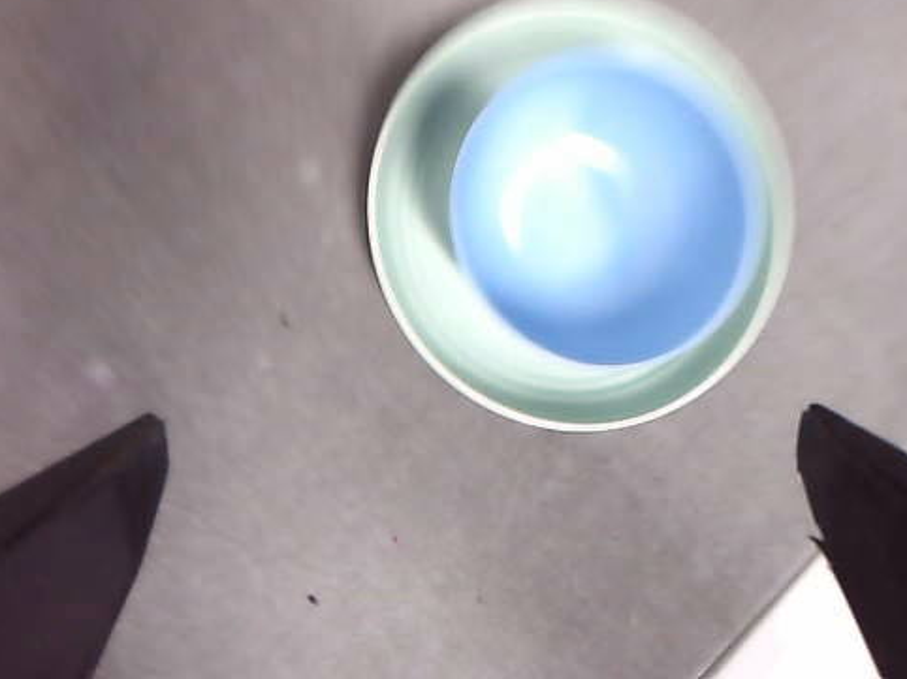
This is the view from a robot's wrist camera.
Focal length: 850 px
### Would turning the camera right swing it toward or away from the blue bowl at (612,217)?
Toward

### If the image were mistakenly rotated a full 360 degrees, which side of centre would the blue bowl at (612,217) land on, right or left?
Right

